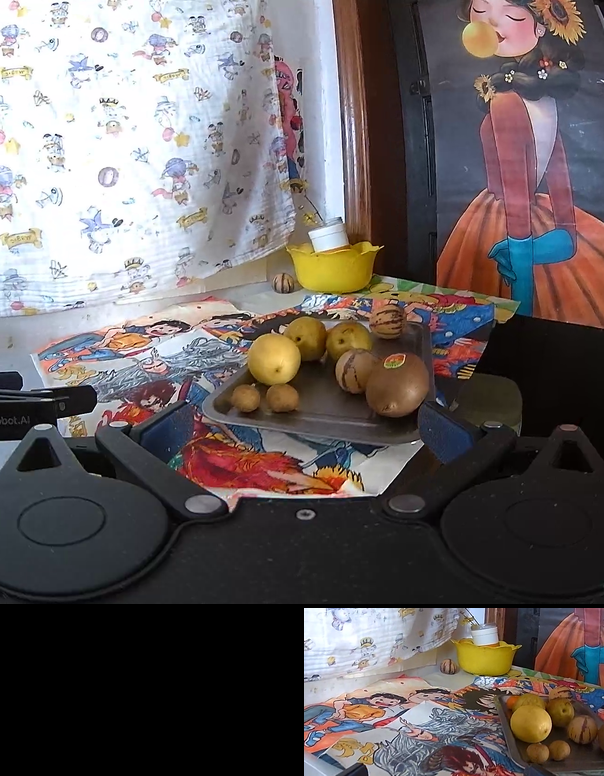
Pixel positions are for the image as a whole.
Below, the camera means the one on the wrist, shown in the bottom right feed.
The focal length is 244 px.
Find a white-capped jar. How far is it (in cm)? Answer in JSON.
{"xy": [485, 635], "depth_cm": 69.4}
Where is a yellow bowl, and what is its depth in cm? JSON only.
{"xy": [485, 659], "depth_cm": 69.0}
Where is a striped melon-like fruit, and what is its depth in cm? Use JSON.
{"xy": [582, 728], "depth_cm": 31.9}
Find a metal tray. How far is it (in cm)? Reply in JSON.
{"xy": [591, 760], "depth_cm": 28.2}
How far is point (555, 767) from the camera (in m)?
0.27
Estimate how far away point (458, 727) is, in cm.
37.3
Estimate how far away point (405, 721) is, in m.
0.38
